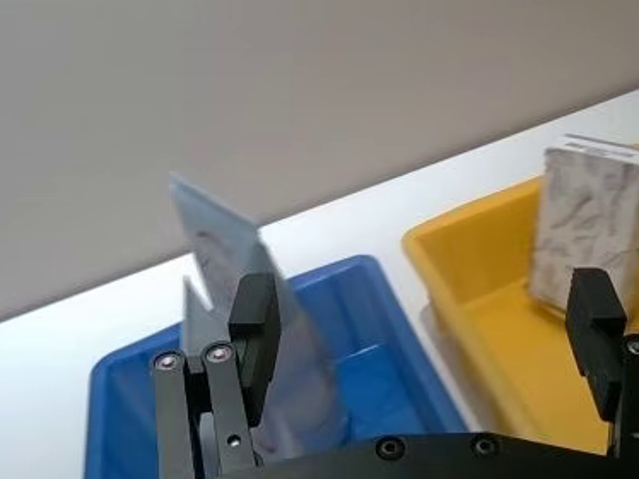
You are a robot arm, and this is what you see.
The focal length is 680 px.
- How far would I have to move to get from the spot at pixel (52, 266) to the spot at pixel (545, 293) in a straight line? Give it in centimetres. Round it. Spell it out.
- Forty centimetres.
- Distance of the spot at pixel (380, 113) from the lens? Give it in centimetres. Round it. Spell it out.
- Sixty centimetres.
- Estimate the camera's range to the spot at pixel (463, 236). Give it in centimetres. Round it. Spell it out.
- Forty-two centimetres.
